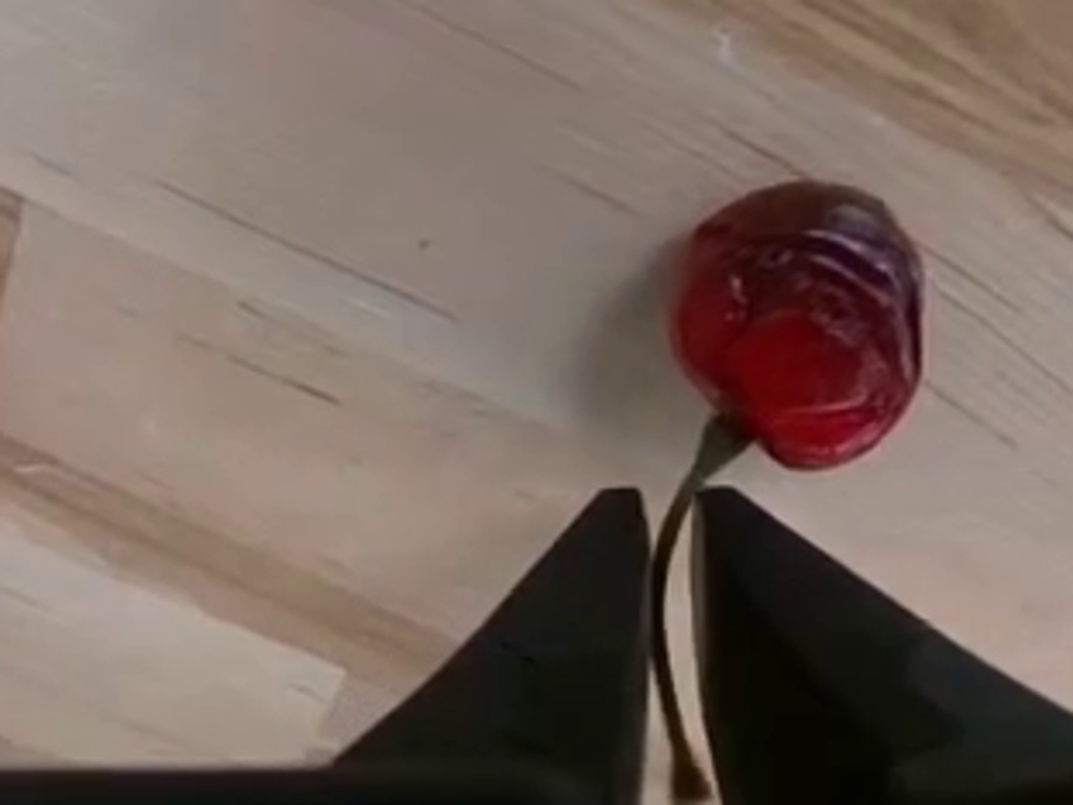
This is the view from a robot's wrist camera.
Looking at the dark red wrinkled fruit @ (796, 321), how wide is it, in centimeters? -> Close to 2.3 centimeters.
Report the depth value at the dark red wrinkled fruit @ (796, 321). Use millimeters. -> It's about 100 millimeters away.
